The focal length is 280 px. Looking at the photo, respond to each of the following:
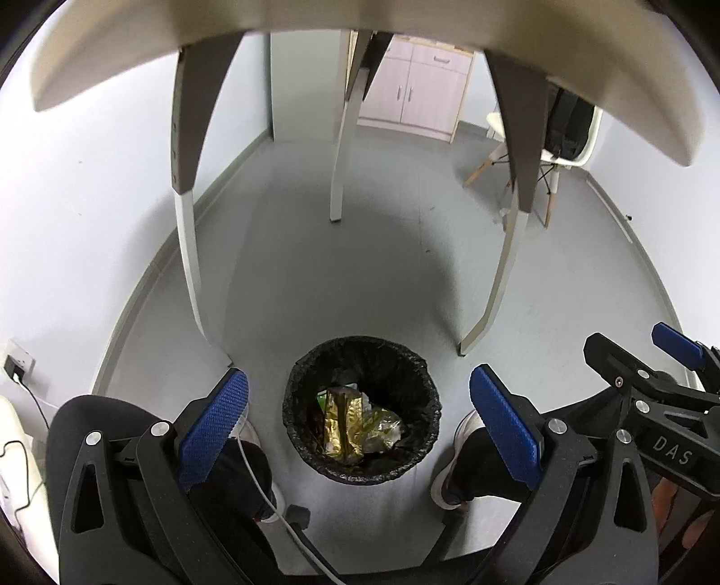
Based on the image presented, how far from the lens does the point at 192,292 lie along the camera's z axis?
1.471ft

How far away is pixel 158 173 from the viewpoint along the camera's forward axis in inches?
27.30

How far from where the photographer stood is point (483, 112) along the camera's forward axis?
5.842ft

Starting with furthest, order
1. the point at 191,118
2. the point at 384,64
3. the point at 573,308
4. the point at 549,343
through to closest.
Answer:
the point at 384,64 > the point at 573,308 > the point at 549,343 > the point at 191,118

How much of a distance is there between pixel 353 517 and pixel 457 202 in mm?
1290

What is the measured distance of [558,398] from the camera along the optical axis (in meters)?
0.672

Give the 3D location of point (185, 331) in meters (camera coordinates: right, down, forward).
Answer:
(-0.518, 0.111, 0.710)

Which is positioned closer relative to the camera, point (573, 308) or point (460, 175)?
point (573, 308)

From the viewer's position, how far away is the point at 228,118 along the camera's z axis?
998 millimetres

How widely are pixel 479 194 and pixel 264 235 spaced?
1073mm

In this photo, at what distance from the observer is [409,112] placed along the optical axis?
1554mm

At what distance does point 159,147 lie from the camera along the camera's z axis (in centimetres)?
65.1

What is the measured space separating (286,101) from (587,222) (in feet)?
6.791

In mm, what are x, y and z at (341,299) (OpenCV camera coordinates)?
(-47, 15, 825)

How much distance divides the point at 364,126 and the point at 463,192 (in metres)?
0.928

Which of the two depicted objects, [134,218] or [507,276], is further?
[134,218]

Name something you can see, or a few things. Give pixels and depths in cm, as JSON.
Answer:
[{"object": "gold wrapper", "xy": [344, 423], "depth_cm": 53.3}, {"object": "black-lined bin", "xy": [428, 396], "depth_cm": 43.4}]

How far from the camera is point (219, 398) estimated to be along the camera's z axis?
88 millimetres
